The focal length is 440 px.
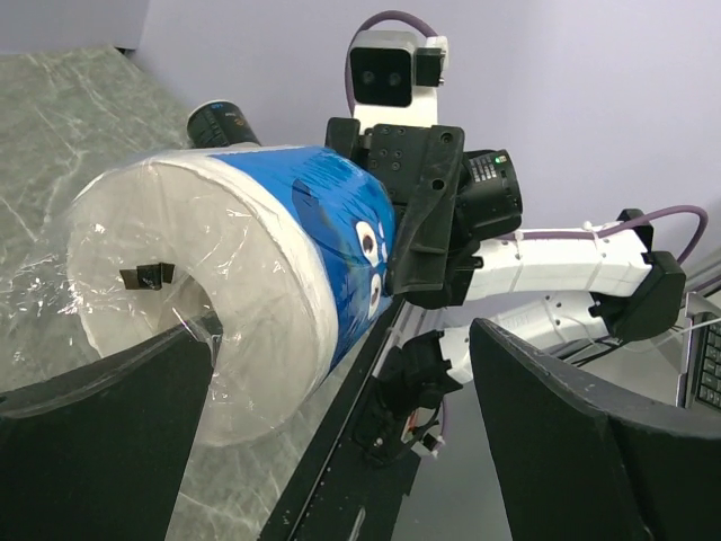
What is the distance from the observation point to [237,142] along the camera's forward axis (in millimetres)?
698

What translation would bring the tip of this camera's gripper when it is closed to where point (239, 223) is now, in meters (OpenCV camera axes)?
(-0.030, -0.033, -0.017)

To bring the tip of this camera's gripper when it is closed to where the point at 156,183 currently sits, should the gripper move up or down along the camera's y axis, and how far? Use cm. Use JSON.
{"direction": "up", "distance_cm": 4.6}

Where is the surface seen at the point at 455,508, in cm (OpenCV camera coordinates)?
(14.1, 34.4, 64.0)

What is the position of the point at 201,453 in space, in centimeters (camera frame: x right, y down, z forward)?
(-17.6, 20.1, 48.9)

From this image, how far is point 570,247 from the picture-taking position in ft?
1.38

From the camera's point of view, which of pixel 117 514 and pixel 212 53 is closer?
pixel 117 514

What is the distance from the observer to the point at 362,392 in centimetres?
66.6

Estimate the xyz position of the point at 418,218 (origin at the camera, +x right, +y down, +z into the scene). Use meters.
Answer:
(0.033, -0.030, 0.242)

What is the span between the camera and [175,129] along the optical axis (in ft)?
2.55

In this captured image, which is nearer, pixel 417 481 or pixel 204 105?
pixel 417 481

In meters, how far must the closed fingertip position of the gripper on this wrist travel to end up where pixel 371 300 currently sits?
0.05

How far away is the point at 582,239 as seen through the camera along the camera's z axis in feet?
1.40

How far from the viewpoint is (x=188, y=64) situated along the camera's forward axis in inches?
32.78

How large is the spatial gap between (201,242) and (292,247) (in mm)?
29

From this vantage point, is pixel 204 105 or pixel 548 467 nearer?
pixel 548 467

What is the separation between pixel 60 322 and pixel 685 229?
2.870 ft

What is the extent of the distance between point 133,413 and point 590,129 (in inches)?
28.66

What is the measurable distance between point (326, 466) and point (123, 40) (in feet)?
2.73

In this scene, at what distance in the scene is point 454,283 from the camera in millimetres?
412

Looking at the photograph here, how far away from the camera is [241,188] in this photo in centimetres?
13.2

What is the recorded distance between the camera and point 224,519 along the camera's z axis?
0.46 m

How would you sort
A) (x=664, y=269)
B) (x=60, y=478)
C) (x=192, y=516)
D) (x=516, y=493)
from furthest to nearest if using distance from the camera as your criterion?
1. (x=192, y=516)
2. (x=664, y=269)
3. (x=516, y=493)
4. (x=60, y=478)

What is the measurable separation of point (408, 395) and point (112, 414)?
1.882 ft

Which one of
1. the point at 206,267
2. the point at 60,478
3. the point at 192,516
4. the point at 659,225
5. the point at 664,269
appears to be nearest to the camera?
the point at 60,478

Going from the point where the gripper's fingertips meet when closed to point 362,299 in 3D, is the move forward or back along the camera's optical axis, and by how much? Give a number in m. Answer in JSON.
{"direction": "forward", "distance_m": 0.031}

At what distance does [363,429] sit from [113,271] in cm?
52.5
